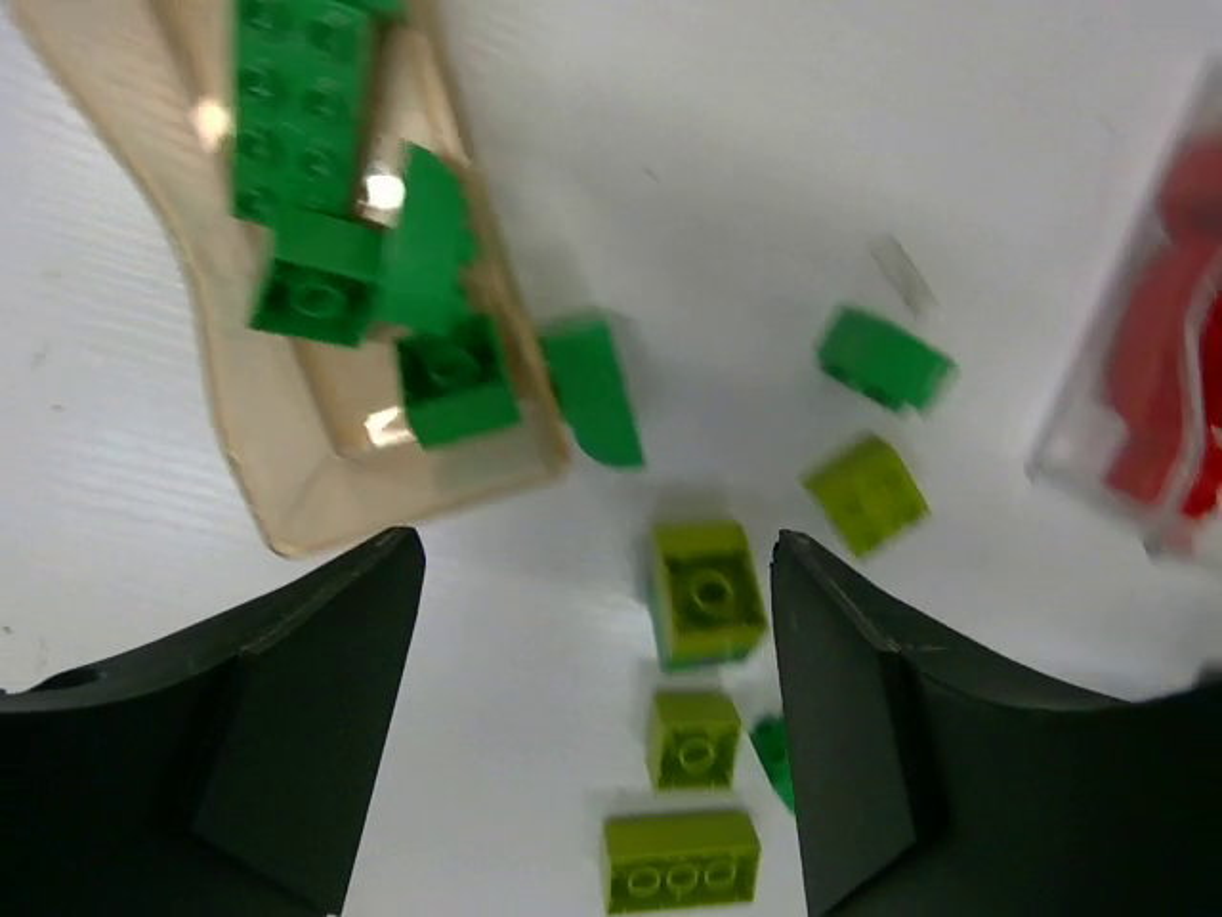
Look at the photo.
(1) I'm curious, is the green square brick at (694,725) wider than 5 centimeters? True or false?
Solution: false
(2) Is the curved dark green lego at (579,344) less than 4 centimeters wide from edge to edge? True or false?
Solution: true
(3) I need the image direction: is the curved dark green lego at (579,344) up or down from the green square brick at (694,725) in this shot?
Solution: up
